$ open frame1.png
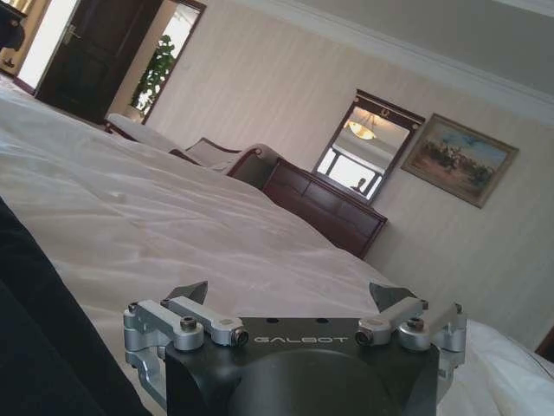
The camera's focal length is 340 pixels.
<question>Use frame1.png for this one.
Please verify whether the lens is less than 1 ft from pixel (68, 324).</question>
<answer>Yes.</answer>
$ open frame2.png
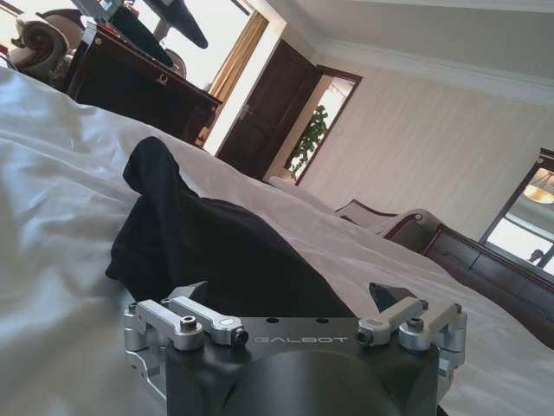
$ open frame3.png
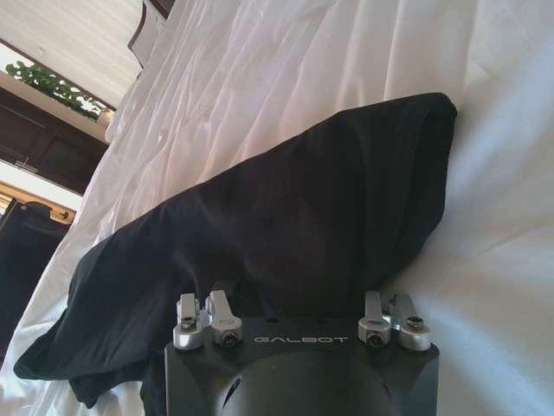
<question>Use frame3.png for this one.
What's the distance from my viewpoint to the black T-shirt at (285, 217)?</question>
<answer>0.7 ft.</answer>
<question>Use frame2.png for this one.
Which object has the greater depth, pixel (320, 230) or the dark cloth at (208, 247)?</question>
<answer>Pixel (320, 230).</answer>
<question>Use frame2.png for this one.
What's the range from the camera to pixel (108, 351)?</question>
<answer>0.6 ft.</answer>
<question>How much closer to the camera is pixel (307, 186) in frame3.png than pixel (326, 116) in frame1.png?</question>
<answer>11.2 ft.</answer>
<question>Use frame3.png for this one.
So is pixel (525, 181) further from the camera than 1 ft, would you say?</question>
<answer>No.</answer>
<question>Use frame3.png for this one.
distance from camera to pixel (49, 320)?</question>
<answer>1.8 ft.</answer>
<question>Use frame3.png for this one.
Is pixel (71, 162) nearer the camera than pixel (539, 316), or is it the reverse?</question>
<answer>Pixel (539, 316).</answer>
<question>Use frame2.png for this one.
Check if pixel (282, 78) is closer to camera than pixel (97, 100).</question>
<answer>No.</answer>
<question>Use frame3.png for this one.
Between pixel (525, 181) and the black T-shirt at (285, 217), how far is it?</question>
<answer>0.4 ft.</answer>
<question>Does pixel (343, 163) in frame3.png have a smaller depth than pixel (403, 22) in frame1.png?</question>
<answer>Yes.</answer>
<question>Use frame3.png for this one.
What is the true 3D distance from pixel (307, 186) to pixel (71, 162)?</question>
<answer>16.6 ft.</answer>
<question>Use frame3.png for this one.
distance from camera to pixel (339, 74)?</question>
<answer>0.9 ft.</answer>
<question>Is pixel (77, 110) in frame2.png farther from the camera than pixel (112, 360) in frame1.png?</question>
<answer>Yes.</answer>
